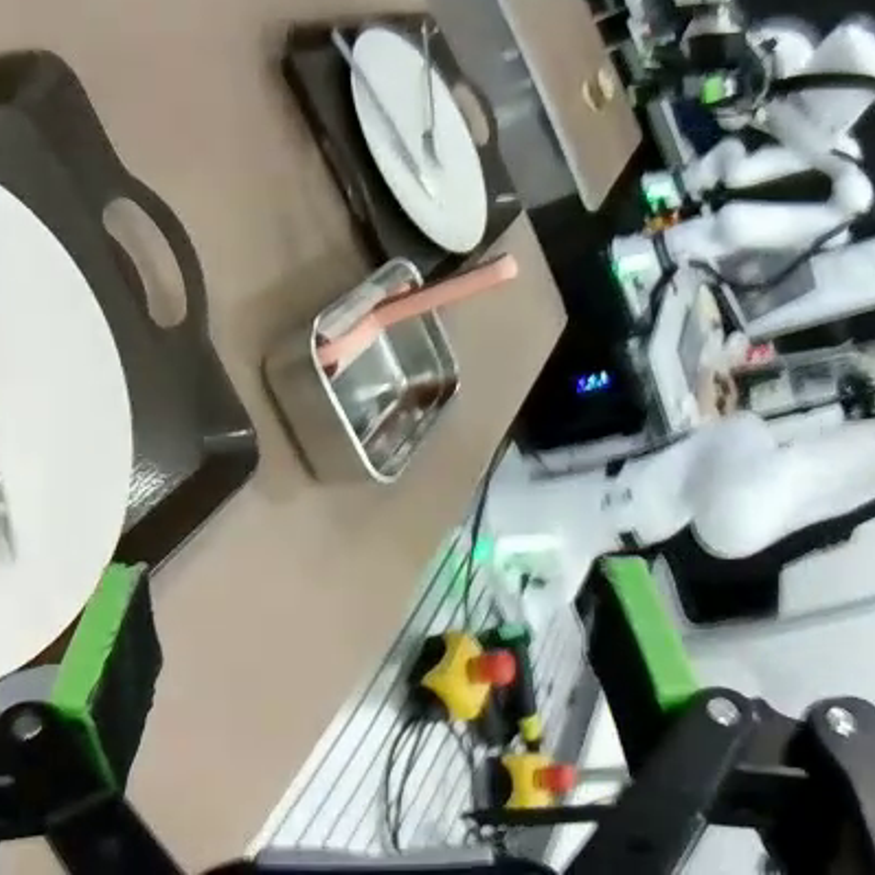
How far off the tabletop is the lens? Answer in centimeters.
35.6cm
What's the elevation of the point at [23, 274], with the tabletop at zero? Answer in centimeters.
2.2cm
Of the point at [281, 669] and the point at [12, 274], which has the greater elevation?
the point at [12, 274]
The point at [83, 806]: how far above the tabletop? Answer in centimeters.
27.2cm
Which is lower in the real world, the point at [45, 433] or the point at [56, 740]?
the point at [45, 433]
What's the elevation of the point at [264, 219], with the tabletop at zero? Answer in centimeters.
0.0cm
